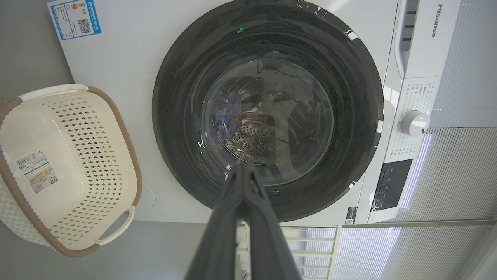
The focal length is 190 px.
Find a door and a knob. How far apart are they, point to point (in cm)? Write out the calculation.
Door: pixel (174, 116), depth ≈ 36.8 cm
Knob: pixel (414, 123), depth ≈ 34.6 cm
Gap across the image ≈ 45.7 cm
Depth gap = 36.8 - 34.6 = 2.2 cm
Total distance = sqrt(gap across the image^2 + depth gap^2) = sqrt(45.7^2 + 2.2^2) = 45.8 cm
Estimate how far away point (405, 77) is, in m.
0.316
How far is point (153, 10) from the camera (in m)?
0.323
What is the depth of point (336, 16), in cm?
27.3
